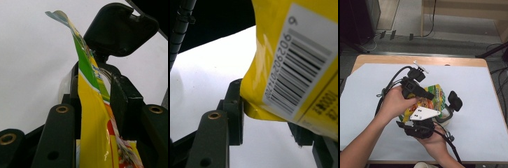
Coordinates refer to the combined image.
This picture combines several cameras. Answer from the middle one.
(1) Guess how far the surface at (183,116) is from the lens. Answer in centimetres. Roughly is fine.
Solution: 24 cm
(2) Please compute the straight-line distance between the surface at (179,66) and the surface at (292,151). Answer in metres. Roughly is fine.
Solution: 0.28 m
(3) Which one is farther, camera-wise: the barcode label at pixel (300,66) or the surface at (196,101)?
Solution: the surface at (196,101)
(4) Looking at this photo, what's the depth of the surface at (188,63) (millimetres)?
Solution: 335 mm
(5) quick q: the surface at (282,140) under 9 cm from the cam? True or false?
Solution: false
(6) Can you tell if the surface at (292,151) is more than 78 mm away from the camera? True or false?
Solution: true
